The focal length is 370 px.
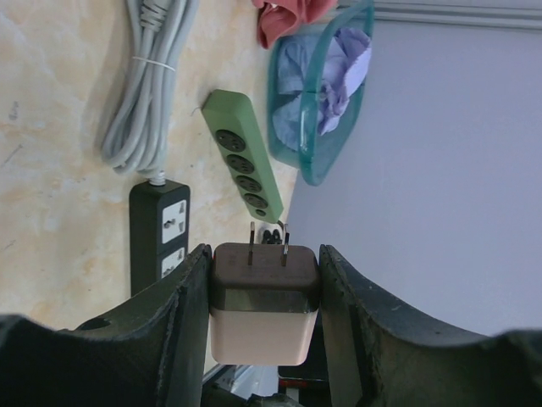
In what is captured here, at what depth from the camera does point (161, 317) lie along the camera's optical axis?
0.08 m

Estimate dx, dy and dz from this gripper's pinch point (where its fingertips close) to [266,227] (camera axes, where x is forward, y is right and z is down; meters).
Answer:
(0.508, -0.007, 0.024)

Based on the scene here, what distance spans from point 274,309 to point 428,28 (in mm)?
824

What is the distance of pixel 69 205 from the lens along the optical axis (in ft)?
0.84

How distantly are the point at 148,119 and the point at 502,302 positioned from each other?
74.9cm

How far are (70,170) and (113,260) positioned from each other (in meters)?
0.10

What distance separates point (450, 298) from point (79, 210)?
72.1 cm

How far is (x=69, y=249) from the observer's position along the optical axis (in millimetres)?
268

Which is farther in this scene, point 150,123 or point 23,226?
point 150,123

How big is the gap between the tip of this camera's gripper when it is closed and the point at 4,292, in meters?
0.19

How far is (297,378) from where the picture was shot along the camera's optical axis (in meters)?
0.26

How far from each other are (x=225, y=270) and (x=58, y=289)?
0.20m

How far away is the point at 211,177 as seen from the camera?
0.44 meters

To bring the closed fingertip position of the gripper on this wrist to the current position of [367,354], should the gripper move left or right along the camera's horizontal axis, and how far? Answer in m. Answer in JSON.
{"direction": "right", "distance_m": 0.022}

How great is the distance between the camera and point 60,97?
231 mm

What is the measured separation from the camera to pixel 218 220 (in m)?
0.48

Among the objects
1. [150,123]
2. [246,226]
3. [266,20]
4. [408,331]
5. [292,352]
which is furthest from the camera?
[246,226]

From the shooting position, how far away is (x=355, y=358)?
0.274 feet

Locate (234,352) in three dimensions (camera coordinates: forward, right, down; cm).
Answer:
(14.3, -1.5, 5.8)

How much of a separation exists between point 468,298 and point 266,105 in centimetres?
55.9

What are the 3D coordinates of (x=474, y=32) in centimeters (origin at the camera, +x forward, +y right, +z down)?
(73.9, 41.3, -34.6)

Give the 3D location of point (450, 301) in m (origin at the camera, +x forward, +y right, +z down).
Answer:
(0.744, 0.366, 0.199)

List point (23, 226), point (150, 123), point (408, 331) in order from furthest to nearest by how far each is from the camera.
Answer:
1. point (150, 123)
2. point (23, 226)
3. point (408, 331)

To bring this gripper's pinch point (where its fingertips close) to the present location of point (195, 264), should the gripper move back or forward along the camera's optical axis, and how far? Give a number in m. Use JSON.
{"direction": "back", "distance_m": 0.035}

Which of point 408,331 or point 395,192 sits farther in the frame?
point 395,192

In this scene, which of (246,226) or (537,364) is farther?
(246,226)

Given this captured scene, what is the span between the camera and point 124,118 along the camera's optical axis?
0.889ft
